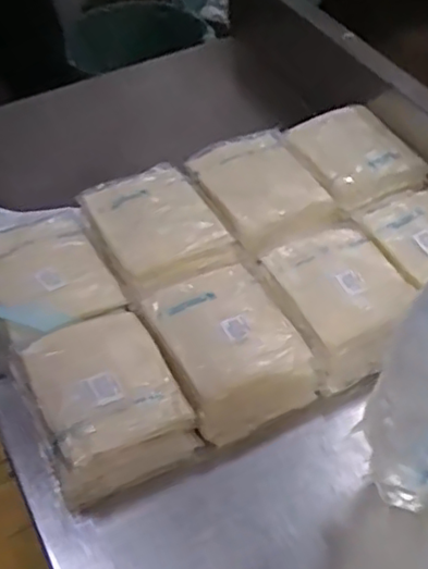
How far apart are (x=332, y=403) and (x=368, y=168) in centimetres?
36.0

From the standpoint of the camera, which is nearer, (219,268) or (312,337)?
(312,337)

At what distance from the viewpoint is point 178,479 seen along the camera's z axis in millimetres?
764

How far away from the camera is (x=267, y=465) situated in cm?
73.9

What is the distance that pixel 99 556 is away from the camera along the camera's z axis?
714 millimetres

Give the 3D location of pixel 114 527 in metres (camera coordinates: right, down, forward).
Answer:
(-0.107, 0.263, 0.736)

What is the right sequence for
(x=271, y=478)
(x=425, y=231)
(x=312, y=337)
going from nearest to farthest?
(x=271, y=478)
(x=312, y=337)
(x=425, y=231)

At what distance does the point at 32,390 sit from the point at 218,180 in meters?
0.405

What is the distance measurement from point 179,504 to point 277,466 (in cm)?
11.5

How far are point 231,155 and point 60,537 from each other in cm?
58.6

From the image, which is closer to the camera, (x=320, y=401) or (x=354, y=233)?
(x=320, y=401)

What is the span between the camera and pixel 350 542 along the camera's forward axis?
727 mm

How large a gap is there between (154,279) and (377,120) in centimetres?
42.3

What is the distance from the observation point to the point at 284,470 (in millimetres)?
728

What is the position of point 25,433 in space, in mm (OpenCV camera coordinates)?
(-229, 184, 853)

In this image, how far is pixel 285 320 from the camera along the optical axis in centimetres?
82.4

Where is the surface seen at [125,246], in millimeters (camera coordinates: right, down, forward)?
(-114, -48, 927)

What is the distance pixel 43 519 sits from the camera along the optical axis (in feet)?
2.489

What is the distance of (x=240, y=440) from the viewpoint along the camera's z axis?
0.789 meters

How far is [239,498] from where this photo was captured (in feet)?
2.369

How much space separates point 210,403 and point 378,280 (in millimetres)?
267

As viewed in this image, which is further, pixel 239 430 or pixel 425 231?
pixel 425 231

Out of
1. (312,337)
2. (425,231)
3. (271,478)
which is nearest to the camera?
(271,478)
